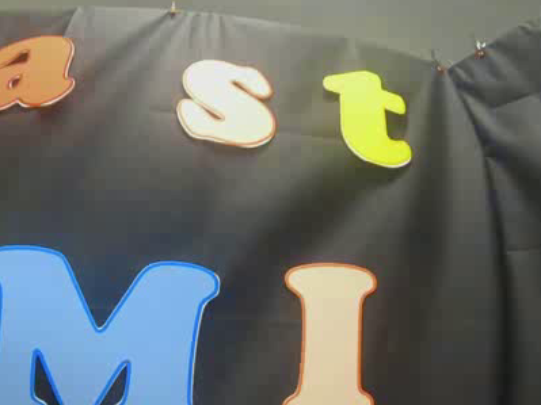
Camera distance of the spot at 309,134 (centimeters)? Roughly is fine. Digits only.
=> 81
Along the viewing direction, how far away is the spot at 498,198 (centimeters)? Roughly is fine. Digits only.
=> 89
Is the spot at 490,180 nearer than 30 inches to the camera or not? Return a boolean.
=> false
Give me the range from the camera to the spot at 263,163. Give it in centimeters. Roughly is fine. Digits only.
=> 74
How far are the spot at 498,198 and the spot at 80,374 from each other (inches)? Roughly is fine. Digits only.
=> 36
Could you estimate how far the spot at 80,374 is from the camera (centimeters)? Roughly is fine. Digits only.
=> 49
